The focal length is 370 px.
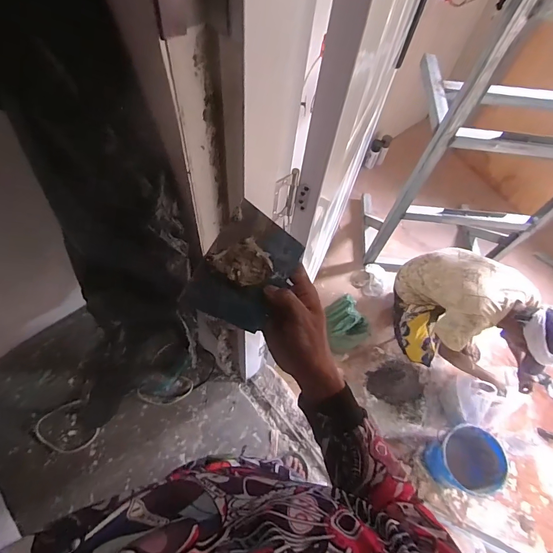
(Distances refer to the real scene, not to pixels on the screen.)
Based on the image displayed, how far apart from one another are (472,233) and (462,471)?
126.6 centimetres

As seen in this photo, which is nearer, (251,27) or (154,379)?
(251,27)

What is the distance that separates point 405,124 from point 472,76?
146.3cm

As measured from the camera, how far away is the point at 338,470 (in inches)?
17.31

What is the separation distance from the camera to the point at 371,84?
3.614 feet

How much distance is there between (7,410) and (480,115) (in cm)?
256.3

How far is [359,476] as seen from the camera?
0.422 metres

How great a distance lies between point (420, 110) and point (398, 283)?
4.239 ft

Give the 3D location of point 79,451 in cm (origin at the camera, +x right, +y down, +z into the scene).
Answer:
(-71.3, 63.4, 132.7)

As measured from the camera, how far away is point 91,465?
131.2 centimetres

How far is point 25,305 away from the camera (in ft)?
4.601

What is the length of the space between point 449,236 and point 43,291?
216.8cm

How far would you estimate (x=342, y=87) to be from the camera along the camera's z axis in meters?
0.418

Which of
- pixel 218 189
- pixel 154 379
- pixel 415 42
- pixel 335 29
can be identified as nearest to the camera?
pixel 335 29

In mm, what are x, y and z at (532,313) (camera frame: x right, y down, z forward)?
(962, 139, 1377)

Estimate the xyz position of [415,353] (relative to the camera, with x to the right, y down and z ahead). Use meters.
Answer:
(0.644, 0.356, 1.694)

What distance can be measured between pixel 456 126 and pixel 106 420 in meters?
1.640

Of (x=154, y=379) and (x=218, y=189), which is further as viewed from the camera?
(x=154, y=379)

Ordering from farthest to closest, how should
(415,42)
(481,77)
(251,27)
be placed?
(415,42)
(481,77)
(251,27)

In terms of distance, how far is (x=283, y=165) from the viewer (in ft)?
1.666

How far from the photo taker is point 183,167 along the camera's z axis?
44.7 centimetres

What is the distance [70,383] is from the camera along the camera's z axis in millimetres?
1414

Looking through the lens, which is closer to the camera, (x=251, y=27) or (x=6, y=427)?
(x=251, y=27)
